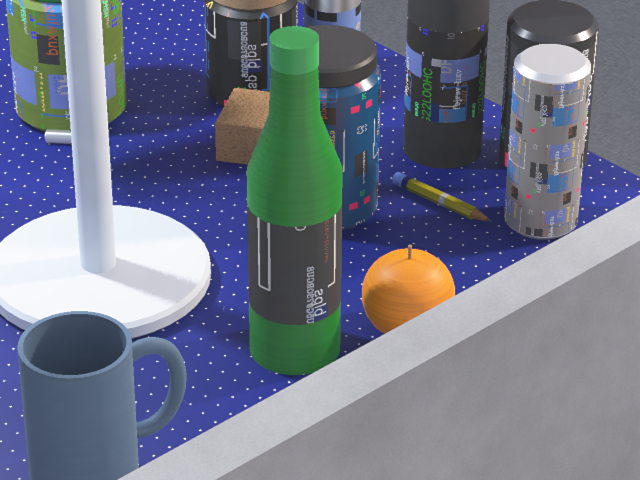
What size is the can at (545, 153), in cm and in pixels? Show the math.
Physical size ~ 14.0 cm
Edge pixels: (540, 239), (553, 44)
Size in the image = sqrt((553 - 540)**2 + (239 - 44)**2) = 195 px
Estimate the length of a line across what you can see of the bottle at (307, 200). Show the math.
Physical size ~ 5.9 cm
Edge pixels: (247, 200), (341, 200)
Size in the image = 341 - 247 = 94 px
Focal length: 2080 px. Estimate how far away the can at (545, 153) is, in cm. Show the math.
Depth = focal length * physical size / size in the image = 2080 * 14.0 / 195 = 149.3 cm
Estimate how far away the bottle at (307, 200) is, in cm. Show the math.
Depth = focal length * physical size / size in the image = 2080 * 5.9 / 94 = 130.6 cm
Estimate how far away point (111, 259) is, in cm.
142.2
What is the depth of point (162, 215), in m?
1.483
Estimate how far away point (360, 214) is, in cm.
148.6
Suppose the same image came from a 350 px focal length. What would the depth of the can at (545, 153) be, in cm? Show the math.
Depth = focal length * physical size / size in the image = 350 * 14.0 / 195 = 25.1 cm
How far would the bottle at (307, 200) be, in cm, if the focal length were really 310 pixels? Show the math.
Depth = focal length * physical size / size in the image = 310 * 5.9 / 94 = 19.5 cm
